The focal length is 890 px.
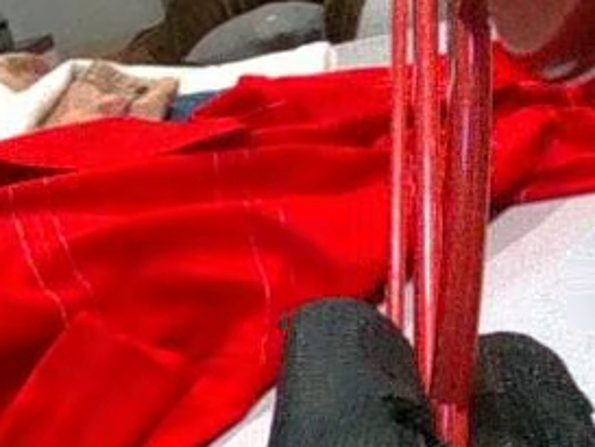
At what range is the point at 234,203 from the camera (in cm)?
38.1

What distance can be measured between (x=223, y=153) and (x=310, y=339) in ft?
1.103

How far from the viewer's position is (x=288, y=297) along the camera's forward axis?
35.6cm

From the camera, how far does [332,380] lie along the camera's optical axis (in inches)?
2.89

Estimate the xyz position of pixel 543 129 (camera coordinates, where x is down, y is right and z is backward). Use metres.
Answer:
(-0.046, 0.123, -0.439)

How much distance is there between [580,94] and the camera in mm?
466

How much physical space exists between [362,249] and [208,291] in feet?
0.222

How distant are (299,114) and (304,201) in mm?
76

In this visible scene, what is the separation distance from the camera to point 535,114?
17.95 inches

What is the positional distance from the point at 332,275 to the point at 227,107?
15.1 centimetres

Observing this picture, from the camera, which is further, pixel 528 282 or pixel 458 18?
pixel 528 282

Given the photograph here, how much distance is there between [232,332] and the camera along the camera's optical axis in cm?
34.9

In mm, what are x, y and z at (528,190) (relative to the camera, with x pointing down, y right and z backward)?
(-15, 113, -429)

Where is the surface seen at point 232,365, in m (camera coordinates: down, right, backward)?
(0.056, -0.026, -0.342)

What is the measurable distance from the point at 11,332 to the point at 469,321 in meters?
0.273

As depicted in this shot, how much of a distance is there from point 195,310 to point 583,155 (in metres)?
0.208

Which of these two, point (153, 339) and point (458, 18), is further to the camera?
point (153, 339)

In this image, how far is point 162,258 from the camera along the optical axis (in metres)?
0.357

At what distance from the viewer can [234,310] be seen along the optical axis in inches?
13.82

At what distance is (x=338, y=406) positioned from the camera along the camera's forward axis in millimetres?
69
